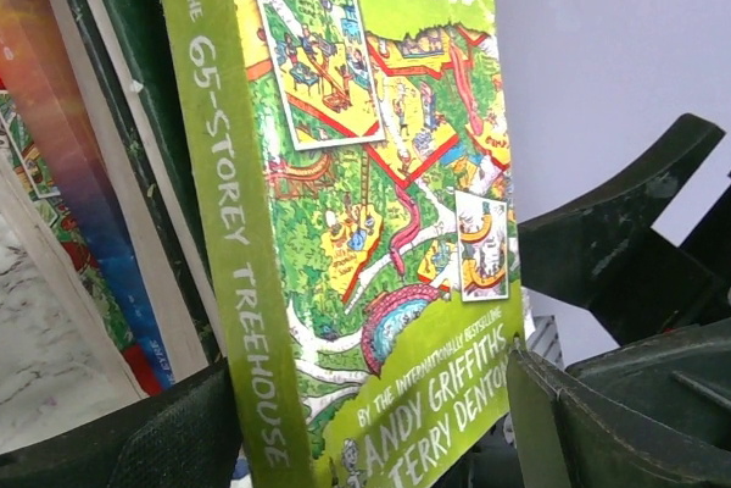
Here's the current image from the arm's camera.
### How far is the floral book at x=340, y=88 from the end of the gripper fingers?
It's 7.3 centimeters.

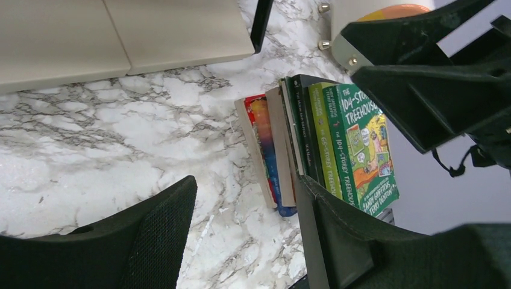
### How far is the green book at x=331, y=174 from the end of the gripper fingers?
It's 25.1 centimeters.

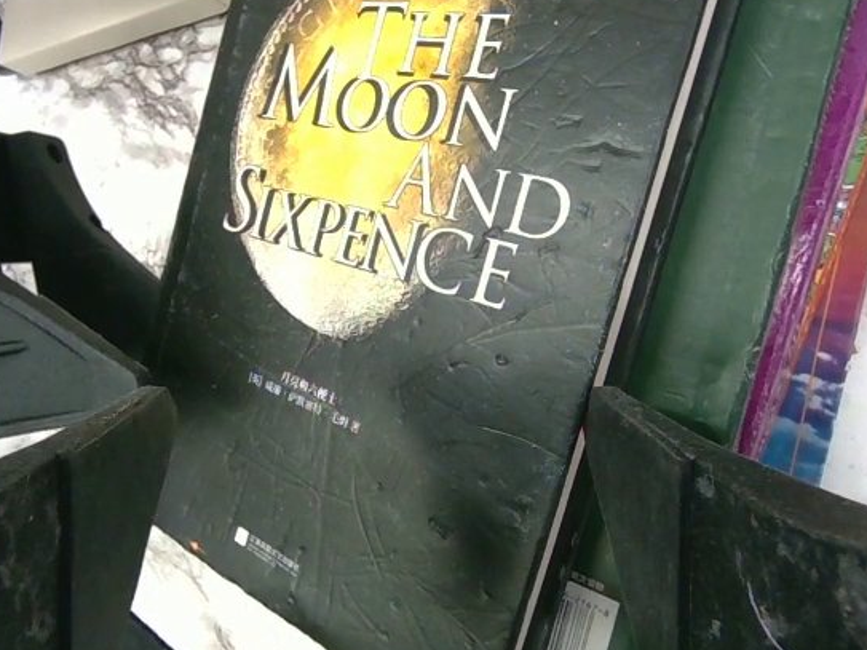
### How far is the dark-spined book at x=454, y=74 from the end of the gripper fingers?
It's 8.1 centimeters.

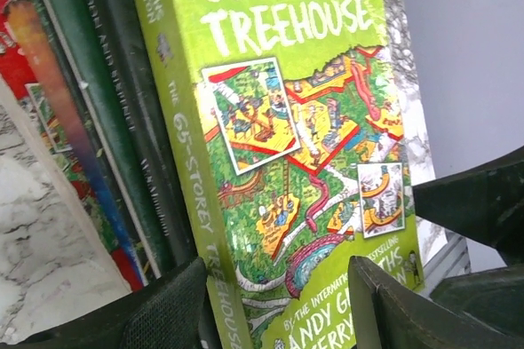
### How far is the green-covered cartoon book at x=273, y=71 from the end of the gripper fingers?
It's 7.8 centimeters.

